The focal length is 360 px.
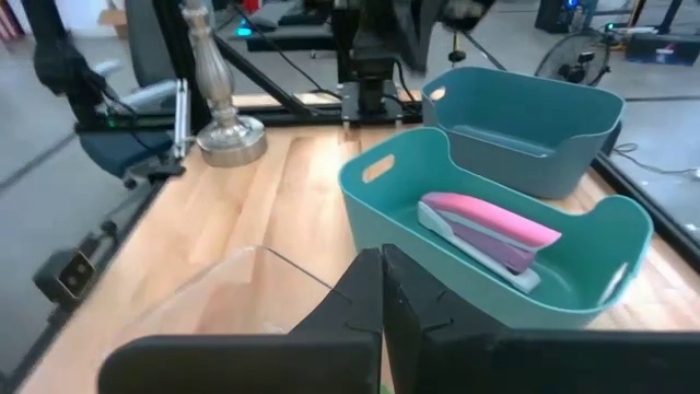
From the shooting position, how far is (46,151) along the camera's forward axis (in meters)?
2.507

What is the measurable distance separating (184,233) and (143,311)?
12.7cm

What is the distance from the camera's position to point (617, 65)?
131.94 inches

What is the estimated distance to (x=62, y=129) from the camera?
2770 millimetres

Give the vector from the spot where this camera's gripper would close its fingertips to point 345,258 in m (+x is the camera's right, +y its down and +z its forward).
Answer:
(-0.013, 0.057, 0.344)

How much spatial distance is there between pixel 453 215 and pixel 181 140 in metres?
0.526

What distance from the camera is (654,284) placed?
403 millimetres

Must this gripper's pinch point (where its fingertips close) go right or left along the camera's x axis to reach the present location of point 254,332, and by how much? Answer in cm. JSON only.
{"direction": "left", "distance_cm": 10.8}

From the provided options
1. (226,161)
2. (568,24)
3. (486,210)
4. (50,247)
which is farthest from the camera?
(568,24)

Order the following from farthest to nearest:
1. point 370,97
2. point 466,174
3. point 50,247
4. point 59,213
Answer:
1. point 59,213
2. point 50,247
3. point 370,97
4. point 466,174

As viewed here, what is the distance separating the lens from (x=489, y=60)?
3462mm

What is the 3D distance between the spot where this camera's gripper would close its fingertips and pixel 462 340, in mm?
58

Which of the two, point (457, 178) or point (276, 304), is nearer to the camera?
point (276, 304)

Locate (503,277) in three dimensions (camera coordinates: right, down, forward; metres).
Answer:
(0.180, 0.089, 0.405)

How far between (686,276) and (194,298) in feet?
1.887

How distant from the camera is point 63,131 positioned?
2752mm

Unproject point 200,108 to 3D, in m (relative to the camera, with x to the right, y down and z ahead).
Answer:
(-0.291, -0.181, 0.705)

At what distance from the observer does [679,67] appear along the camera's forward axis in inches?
127.03

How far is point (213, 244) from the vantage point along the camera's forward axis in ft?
1.582

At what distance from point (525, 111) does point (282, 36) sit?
0.825m

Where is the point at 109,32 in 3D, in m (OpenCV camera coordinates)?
(-3.166, -2.236, 4.693)

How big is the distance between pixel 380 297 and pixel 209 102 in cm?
62.4

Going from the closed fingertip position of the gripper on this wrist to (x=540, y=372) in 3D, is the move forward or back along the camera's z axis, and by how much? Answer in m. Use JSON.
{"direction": "back", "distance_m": 0.074}

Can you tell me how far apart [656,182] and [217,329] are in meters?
2.398

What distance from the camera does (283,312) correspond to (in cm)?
39.3

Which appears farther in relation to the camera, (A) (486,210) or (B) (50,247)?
(B) (50,247)

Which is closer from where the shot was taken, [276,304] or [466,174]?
[276,304]
